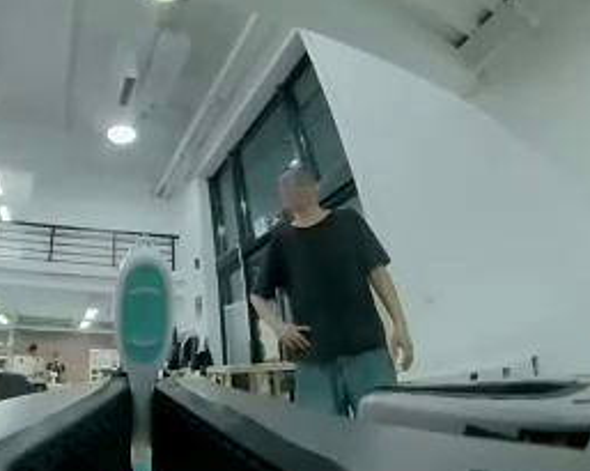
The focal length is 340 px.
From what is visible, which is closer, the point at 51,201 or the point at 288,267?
the point at 288,267

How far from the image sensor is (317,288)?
150.2cm

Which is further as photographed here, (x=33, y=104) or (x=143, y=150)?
(x=143, y=150)

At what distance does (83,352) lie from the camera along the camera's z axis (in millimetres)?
5973

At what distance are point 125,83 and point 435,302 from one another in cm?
423.6

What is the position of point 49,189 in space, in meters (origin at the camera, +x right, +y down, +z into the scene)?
(-4.573, -0.867, 5.390)

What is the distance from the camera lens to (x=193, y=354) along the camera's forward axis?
16.964 ft

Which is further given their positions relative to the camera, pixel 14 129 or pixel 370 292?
pixel 14 129

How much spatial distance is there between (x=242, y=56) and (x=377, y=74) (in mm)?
2028

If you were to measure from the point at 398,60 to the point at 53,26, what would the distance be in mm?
4496

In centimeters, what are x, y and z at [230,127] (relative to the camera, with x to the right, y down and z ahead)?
(-90.7, -165.4, 516.3)

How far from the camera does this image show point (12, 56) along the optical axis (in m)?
3.54

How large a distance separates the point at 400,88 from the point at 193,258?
4476mm

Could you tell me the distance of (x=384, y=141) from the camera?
9.876 ft

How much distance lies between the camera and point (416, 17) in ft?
6.55

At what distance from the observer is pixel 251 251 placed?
16.751 ft

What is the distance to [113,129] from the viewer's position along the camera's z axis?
4968mm

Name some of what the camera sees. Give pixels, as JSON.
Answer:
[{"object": "teal toothbrush", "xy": [138, 414]}]
